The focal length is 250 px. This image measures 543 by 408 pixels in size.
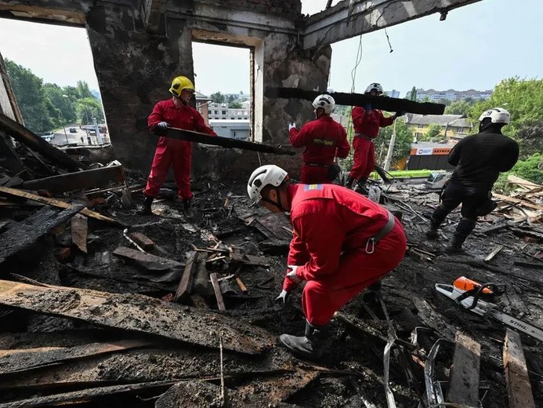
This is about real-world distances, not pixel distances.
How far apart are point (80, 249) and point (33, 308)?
139 centimetres

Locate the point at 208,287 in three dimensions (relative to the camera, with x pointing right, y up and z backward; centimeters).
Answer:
(-74, -97, -284)

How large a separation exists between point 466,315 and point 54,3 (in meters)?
8.30

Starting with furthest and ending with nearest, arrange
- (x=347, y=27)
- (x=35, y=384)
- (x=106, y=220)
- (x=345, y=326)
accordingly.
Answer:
(x=347, y=27) > (x=106, y=220) > (x=345, y=326) > (x=35, y=384)

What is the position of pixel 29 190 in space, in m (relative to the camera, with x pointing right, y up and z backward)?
(-3.87, 0.22, -3.77)

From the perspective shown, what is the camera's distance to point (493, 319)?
3.05 m

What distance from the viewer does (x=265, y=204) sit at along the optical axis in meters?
2.41

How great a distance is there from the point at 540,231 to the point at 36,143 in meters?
10.9

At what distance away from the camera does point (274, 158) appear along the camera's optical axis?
289 inches

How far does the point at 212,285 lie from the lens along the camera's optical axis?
2925 mm

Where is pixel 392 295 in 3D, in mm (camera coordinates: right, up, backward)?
(1577, -1196, -3310)

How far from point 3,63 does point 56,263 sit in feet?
17.7

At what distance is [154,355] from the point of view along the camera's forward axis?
1837 millimetres

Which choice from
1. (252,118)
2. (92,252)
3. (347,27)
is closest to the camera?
(92,252)

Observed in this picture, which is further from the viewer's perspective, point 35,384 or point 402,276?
point 402,276

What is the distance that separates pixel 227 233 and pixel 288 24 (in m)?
5.63

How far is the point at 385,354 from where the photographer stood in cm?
199

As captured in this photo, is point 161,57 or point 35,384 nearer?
point 35,384

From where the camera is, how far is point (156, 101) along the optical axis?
565 cm

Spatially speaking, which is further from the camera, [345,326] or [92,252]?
[92,252]

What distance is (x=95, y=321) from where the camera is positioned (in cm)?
186

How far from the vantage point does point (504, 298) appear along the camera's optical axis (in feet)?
11.6

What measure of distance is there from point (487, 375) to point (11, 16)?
30.0 ft
